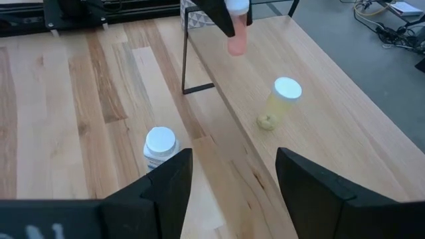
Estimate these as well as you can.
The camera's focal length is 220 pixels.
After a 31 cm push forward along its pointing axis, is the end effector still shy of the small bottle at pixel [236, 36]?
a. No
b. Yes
a. No

